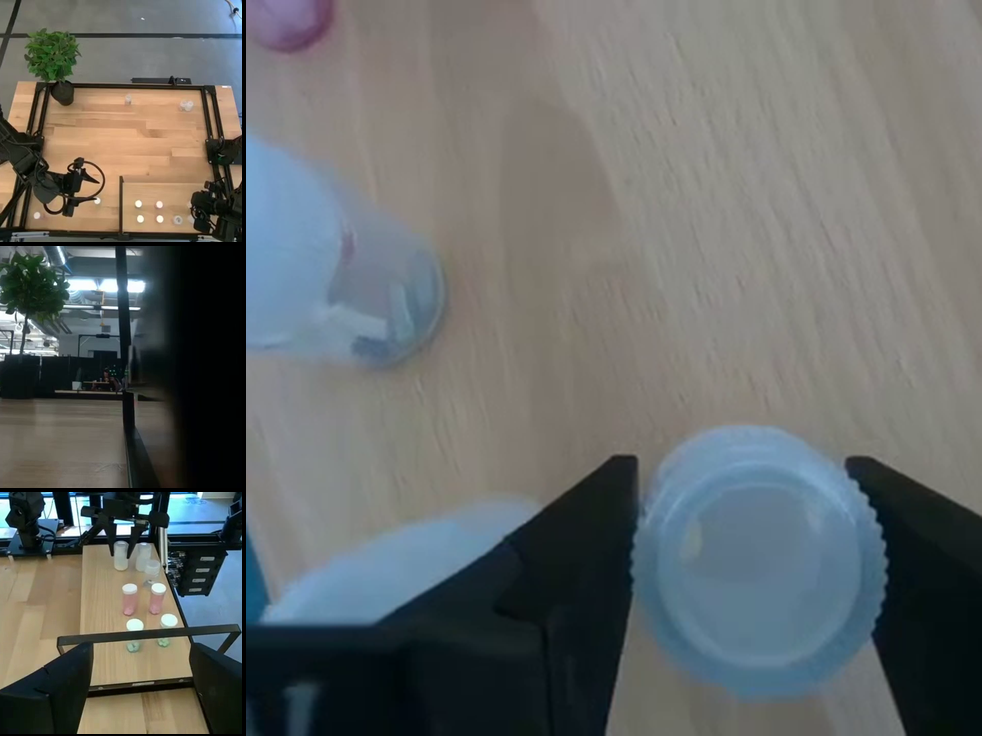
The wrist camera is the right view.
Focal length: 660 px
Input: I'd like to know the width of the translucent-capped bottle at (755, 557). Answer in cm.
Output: I'd put it at 3.2 cm.
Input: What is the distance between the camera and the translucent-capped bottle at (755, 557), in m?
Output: I'd say 0.082 m.
